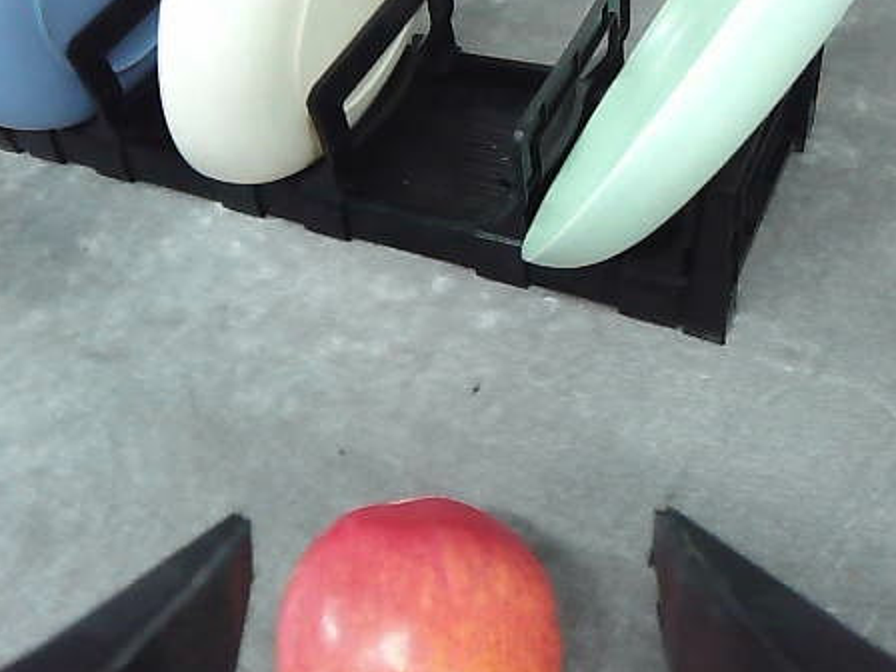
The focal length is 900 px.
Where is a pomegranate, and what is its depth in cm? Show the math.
Pixel: (417, 643)
Endpoints: (277, 653), (561, 653)
Span in the image = 561 - 277 = 284 px
Real span ~ 7.5 cm
Distance = focal length * real span / span in the image = 900 * 7.5 / 284 = 23.8 cm
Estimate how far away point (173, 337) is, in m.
0.39
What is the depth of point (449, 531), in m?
0.24
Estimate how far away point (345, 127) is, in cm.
37.1
